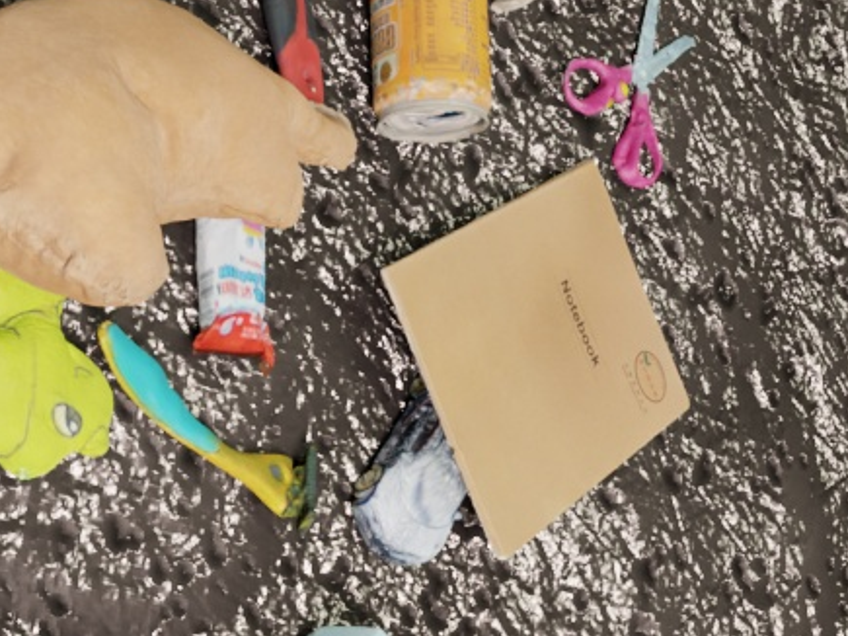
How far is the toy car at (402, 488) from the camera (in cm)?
84.3
